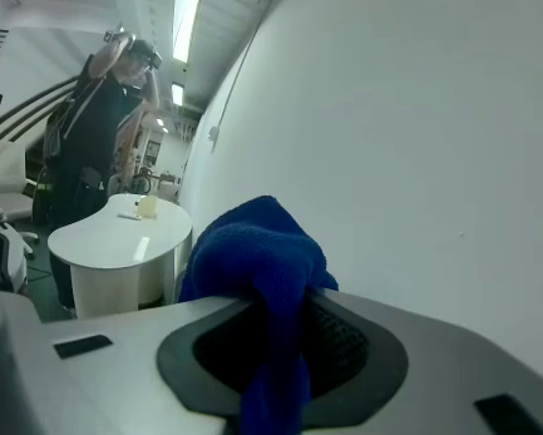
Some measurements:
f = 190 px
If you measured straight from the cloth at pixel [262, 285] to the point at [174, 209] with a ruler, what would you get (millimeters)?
1404
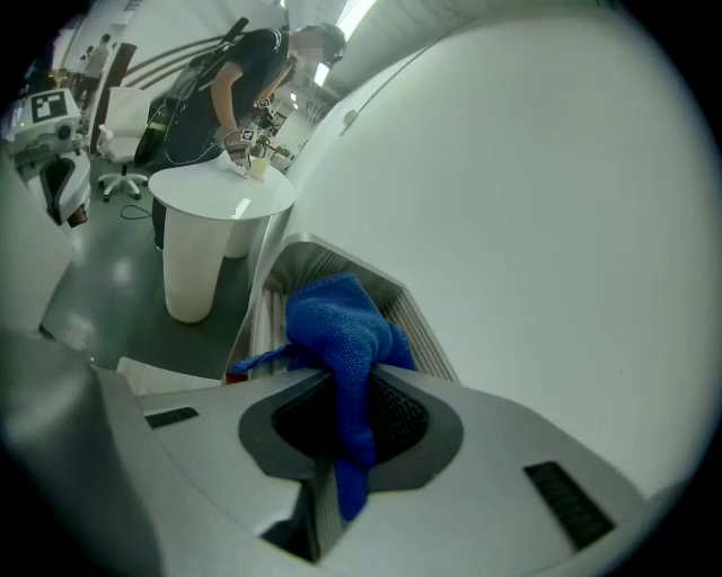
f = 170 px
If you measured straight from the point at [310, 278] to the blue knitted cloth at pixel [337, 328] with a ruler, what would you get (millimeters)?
48
